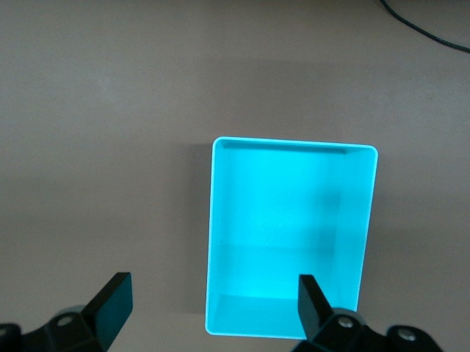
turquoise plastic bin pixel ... (290, 235)
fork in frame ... No
